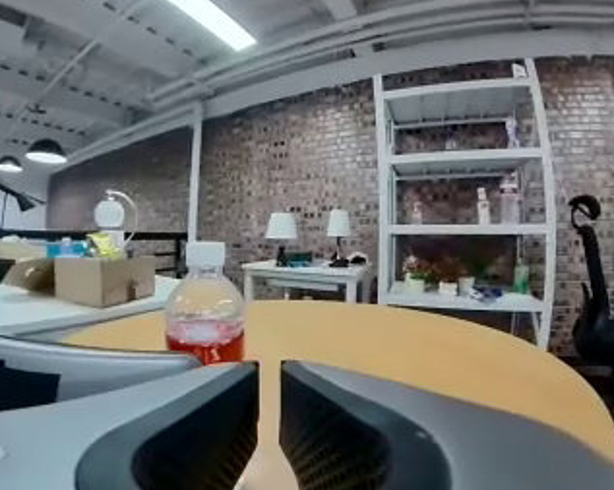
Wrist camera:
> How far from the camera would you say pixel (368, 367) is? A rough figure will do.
About 0.52 m
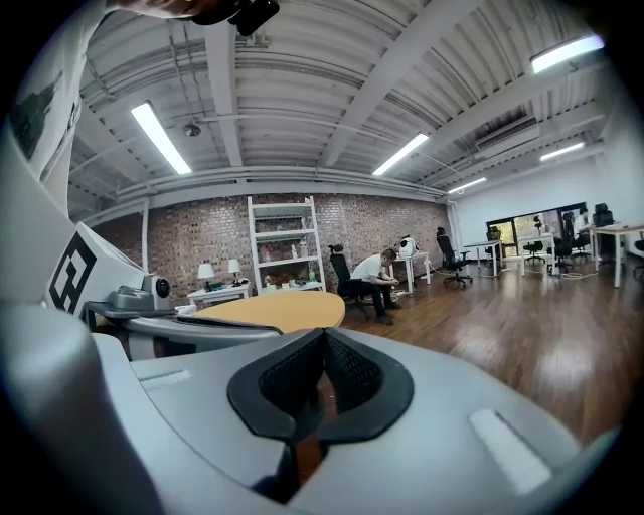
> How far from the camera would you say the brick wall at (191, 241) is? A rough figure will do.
About 2.21 m
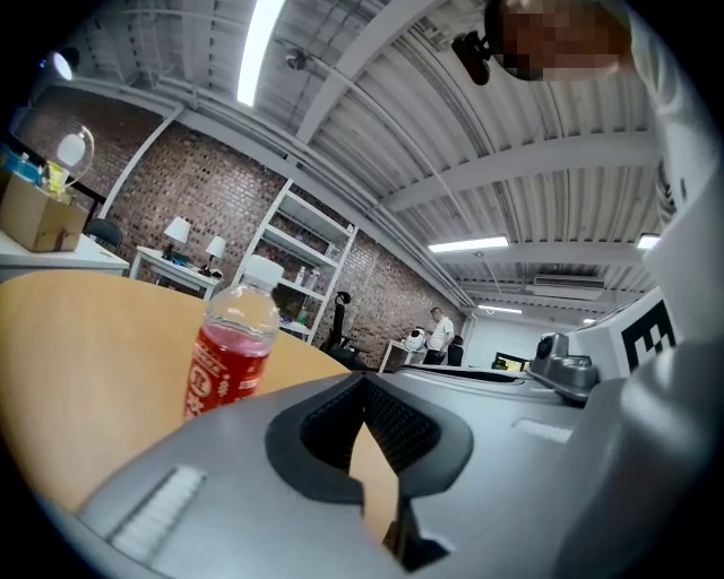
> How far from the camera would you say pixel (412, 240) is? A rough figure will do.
About 2.98 m
